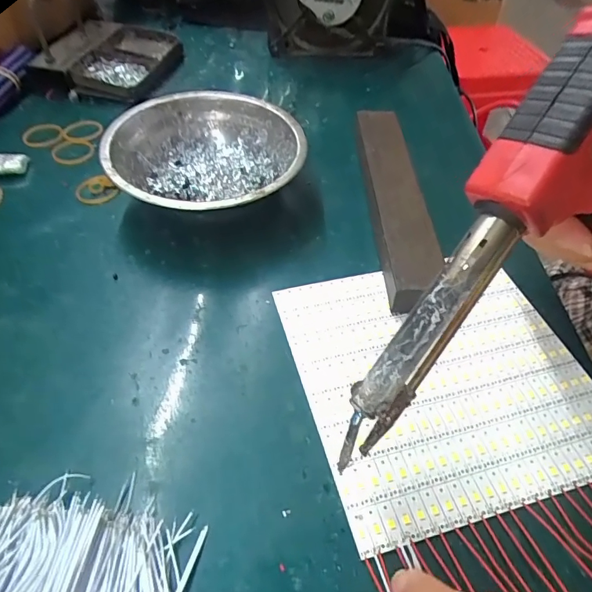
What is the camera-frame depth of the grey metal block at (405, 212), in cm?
30.0
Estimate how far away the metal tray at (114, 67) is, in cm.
41.6
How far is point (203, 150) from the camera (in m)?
0.28
